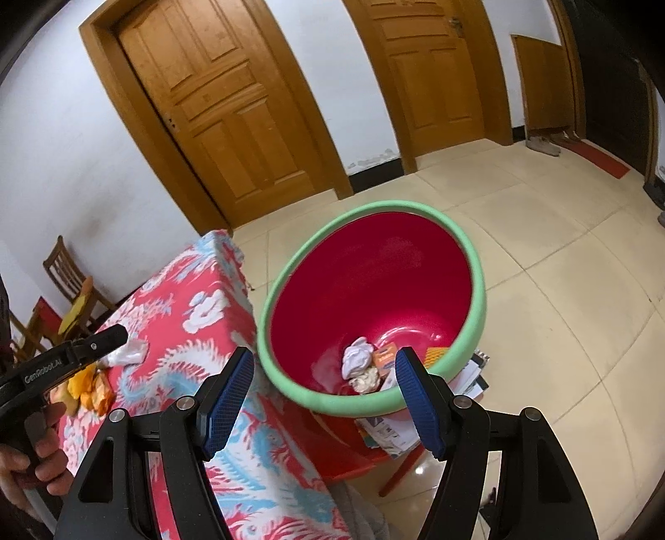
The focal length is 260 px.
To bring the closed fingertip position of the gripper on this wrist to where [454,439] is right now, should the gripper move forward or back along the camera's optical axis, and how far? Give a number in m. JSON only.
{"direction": "back", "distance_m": 0.068}

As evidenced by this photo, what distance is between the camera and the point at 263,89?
3.751ft

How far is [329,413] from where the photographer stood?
0.185 meters

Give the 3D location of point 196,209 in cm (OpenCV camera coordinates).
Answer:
(-80.8, -46.7, 140.3)

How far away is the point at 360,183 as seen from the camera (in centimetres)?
144.7

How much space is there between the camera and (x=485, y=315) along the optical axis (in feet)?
0.623

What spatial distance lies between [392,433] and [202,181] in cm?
176.5

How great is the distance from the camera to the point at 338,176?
4.592ft

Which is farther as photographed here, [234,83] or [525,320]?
[234,83]

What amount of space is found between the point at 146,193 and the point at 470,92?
227.2cm

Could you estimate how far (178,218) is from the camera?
4.500 ft

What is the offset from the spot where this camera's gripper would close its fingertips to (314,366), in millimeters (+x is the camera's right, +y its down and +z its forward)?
(-19, 82, 229)

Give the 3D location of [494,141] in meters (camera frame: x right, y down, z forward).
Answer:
(1.271, -1.079, 1.413)

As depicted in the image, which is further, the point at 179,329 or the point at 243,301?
the point at 243,301

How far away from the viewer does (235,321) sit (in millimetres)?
272

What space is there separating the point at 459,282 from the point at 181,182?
5.180 feet

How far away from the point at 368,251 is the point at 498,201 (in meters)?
1.085

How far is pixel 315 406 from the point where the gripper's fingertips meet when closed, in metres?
0.086

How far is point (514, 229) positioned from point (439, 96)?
3.629ft

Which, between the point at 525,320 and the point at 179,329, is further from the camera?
the point at 525,320

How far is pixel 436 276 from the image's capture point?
33.5 cm

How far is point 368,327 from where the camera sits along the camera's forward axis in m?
0.455

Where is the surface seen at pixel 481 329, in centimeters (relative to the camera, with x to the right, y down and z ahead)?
(12.9, 3.7, 18.5)

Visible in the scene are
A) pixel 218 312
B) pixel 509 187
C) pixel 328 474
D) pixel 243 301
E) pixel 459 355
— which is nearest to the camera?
pixel 459 355

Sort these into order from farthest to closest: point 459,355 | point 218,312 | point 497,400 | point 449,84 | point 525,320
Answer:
point 449,84, point 525,320, point 497,400, point 218,312, point 459,355

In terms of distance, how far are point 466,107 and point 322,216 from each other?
136.6cm

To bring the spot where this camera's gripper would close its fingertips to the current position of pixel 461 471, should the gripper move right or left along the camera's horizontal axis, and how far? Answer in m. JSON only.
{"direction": "right", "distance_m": 0.034}
